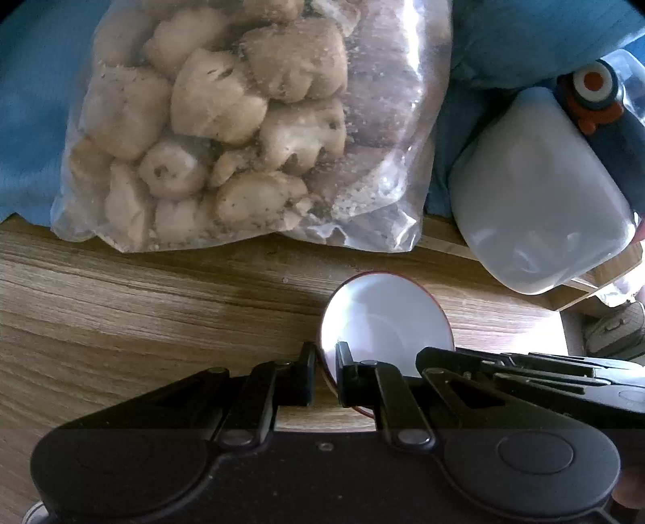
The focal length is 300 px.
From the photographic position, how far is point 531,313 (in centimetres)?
26.7

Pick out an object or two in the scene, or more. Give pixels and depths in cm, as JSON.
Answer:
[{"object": "wooden table", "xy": [141, 306], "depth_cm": 16.0}]

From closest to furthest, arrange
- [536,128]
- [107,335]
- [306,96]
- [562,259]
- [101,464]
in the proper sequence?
1. [101,464]
2. [306,96]
3. [536,128]
4. [562,259]
5. [107,335]

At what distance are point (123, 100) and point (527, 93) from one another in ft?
0.57

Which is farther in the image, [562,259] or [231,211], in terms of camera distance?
[562,259]

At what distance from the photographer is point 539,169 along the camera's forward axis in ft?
0.35

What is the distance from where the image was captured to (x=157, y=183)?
0.259 ft

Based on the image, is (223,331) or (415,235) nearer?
(415,235)

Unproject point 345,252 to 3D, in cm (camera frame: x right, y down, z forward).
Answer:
(1.5, -2.0, 22.4)

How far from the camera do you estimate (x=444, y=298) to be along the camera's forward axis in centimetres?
23.5

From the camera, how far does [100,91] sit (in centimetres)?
5.9

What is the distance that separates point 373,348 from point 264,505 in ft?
0.45

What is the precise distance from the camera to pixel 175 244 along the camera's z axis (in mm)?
95

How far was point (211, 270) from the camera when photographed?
0.18 metres

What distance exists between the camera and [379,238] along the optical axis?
4.48 inches

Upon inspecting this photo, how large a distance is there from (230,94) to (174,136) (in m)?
0.02

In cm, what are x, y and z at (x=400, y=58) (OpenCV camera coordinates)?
(2.1, -6.4, 6.8)

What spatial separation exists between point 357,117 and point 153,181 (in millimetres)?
65
